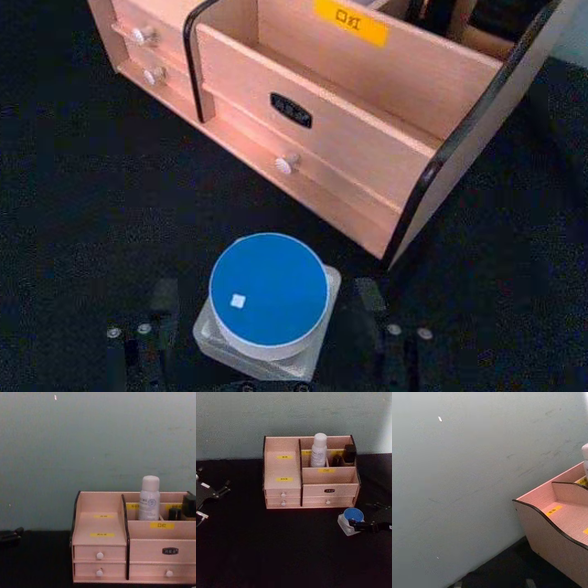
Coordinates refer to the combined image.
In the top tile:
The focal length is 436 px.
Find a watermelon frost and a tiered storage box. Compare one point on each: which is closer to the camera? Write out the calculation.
Watermelon frost: at (267, 301), depth: about 18.7 cm
Tiered storage box: at (337, 100), depth: about 21.7 cm
Compare the depths: 18.7 < 21.7
Closer to the camera: watermelon frost
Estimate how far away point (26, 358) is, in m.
0.233
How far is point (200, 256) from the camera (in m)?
0.266
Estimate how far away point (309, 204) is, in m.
0.278
